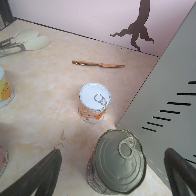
Query: The tall dark can at <118, 162> is on the left or the right of the end effector? Return JSON.
Result: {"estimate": "right"}
Query: On the wrist camera, does the arm need to shift up or down to be pointed dead at the tall dark can at <118, 162>? Return JSON.
Result: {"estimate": "down"}
Query: How far is the tall dark can at <118, 162> in front of your fingers, counting only the gripper's forward direction? (in mm) Return JSON.
Result: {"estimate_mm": 27}
